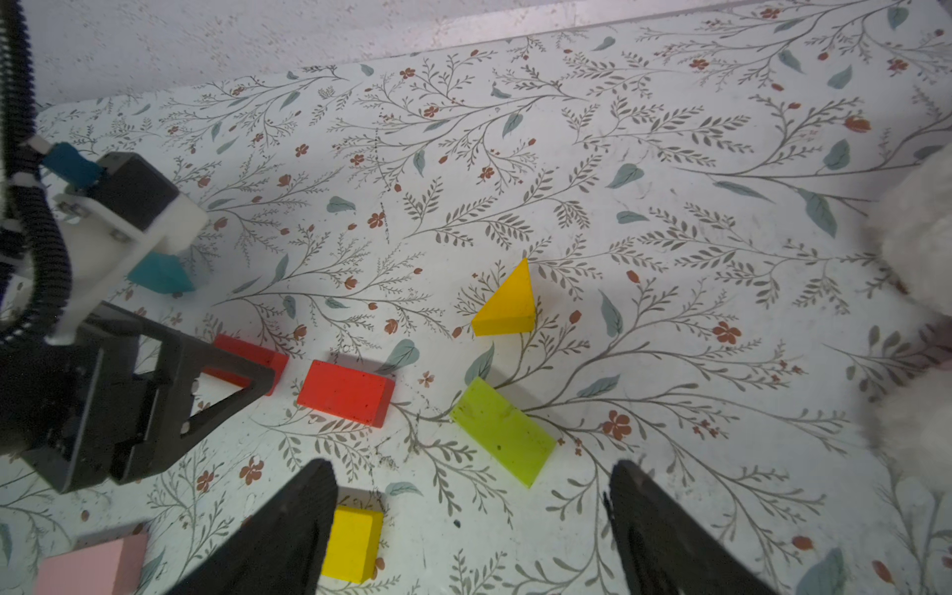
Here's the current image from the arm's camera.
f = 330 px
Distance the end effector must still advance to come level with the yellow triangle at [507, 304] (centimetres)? About 12.8 cm, forward only.
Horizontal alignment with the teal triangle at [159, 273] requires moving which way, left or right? Left, I think.
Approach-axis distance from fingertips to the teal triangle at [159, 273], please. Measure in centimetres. Approx. 19.8 cm.
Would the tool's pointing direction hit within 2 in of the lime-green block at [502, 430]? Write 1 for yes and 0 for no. 0
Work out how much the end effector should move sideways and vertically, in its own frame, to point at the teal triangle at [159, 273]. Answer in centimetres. Move 27.2 cm left and 2.7 cm down.
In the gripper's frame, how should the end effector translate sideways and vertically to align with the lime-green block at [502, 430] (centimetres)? Shift 1.7 cm right and 7.0 cm down.
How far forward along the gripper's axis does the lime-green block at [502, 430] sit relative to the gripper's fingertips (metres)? Looks like 0.081 m.
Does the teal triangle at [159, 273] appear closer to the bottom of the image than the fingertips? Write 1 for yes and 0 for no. 0.
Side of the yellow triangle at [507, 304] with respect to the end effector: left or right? Pretty sure it's right.
